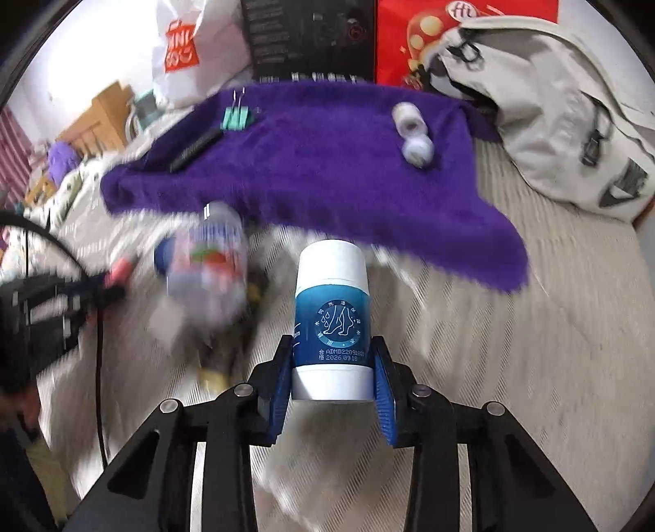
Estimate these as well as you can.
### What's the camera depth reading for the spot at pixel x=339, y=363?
Approximately 9.0 cm.

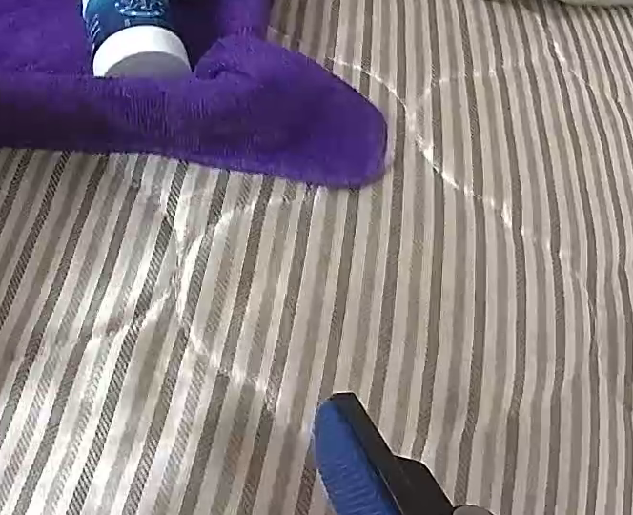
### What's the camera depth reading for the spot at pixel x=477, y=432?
Approximately 17.6 cm.

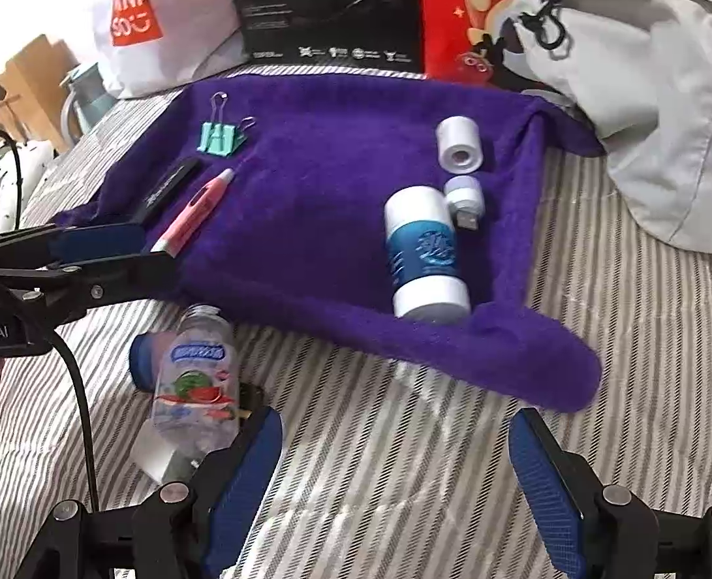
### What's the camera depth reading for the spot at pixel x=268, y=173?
Approximately 29.3 cm.

